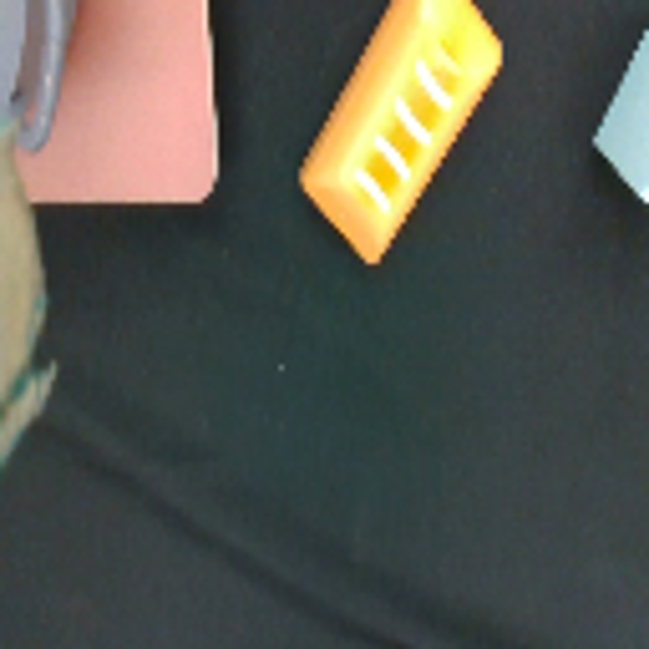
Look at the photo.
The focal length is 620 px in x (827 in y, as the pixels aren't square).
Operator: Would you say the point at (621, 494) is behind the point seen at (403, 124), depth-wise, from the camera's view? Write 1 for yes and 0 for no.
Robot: 1
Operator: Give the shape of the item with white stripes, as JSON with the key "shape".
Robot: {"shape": "elongated rectangular block"}
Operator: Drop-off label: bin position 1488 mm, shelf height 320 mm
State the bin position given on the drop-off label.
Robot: The bin position is 1488 mm.
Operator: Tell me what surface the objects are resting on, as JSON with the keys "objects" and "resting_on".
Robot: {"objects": "the objects in view", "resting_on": "a dark cloth-like surface"}
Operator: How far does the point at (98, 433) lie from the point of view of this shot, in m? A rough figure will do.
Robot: Depth: 0.35 meters.
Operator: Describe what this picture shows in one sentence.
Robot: A dark surface holds a yellow-orange piece with white stripes, with a pink flat item, part of a light blue item and some grey and beige parts at the edges.
